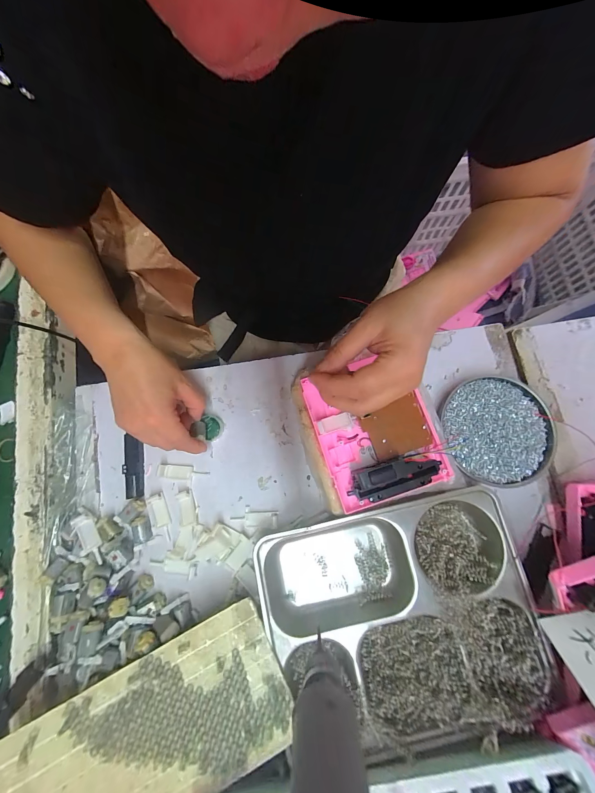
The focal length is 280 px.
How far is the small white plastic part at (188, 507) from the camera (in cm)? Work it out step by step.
Endpoints: (184, 489), (189, 525)
True span ≈ 4.5 cm
Apparent span = √((189 - 184)² + (525 - 489)²) = 36 px
Distance from the camera = focal length · true span / apparent span = 280 · 4.5 / 36 = 35.0 cm
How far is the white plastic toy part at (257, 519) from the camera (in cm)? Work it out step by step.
Endpoints: (231, 517), (277, 522)
True span ≈ 5.8 cm
Apparent span = √((277 - 231)² + (522 - 517)²) = 46 px
Distance from the camera = focal length · true span / apparent span = 280 · 5.8 / 46 = 35.3 cm
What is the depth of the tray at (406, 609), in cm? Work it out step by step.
Endpoints: (279, 664), (533, 599)
True span ≈ 29.0 cm
Apparent span = √((533 - 279)² + (664 - 599)²) = 262 px
Distance from the camera = focal length · true span / apparent span = 280 · 29.0 / 262 = 31.0 cm
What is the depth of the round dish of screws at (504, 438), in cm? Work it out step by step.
Endpoints: (443, 431), (554, 432)
True span ≈ 13.7 cm
Apparent span = √((554 - 443)² + (432 - 431)²) = 111 px
Distance from the camera = focal length · true span / apparent span = 280 · 13.7 / 111 = 34.6 cm
